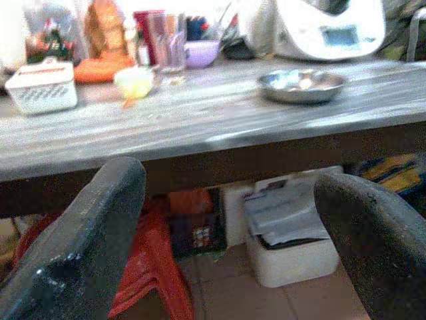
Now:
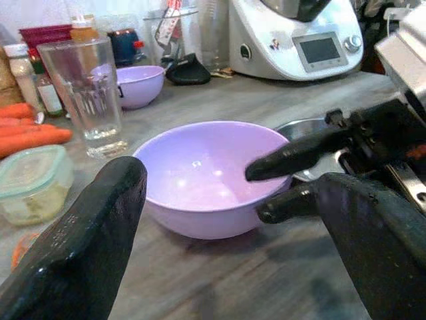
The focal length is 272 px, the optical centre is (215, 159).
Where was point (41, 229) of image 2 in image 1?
[136, 102]
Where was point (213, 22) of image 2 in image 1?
[264, 15]
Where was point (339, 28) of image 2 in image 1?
[362, 22]
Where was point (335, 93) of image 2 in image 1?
[342, 68]
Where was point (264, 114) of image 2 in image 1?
hidden
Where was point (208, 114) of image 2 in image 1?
[242, 73]
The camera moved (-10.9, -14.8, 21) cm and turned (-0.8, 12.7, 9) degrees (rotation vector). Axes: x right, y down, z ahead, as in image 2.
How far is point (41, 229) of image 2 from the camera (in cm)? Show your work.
Same point in image 1: (136, 102)
Lens distortion: small
Corrected for the turn = (136, 102) rotated by (0.8, -12.7, -9) degrees = (55, 112)
Parallax in y = 112 - 229 = -117 px
Pixels from centre = 112 - 159 = -47 px
Depth = (focal length * move down - pixels from centre * move ahead) / parallax = (272 * (-14.8) - (-47) * 21) / (-117) = (-4025.6 - (-987)) / (-117) = -3038.6 / (-117) = 26.0 cm
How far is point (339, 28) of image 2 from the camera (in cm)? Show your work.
Same point in image 1: (362, 22)
Lens distortion: small
Corrected for the turn = (362, 22) rotated by (0.8, -12.7, -9) degrees = (271, 13)
Parallax in x = 271 - 339 = -68 px
Pixels from centre = 271 - 215 = 56 px
Depth = (focal length * move right - pixels from centre * move ahead) / parallax = (272 * (-10.9) - 56 * 21) / (-68) = (-2964.8 - 1176) / (-68) = -4140.8 / (-68) = 60.9 cm
